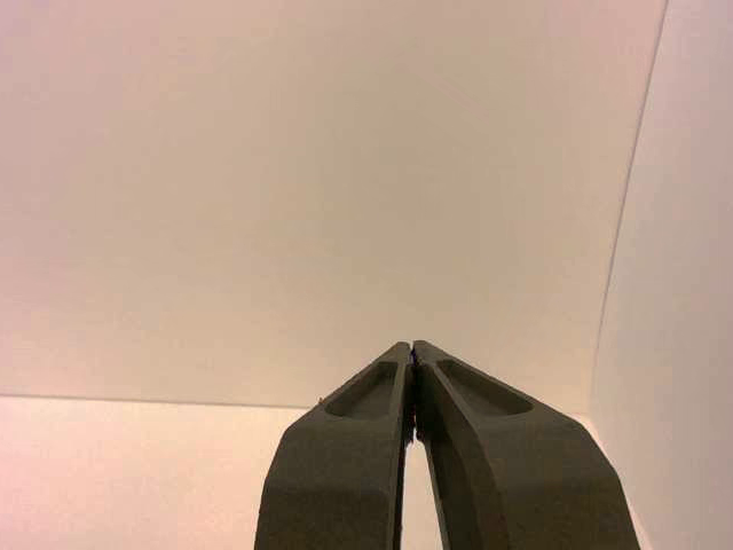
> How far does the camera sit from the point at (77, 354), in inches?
18.5 inches
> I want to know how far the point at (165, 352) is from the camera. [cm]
46.4 centimetres
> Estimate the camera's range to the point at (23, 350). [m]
0.471 metres
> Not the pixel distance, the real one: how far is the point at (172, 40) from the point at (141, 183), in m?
0.113 metres
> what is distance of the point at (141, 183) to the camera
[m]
0.398 metres
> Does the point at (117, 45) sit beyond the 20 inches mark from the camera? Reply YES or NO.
NO
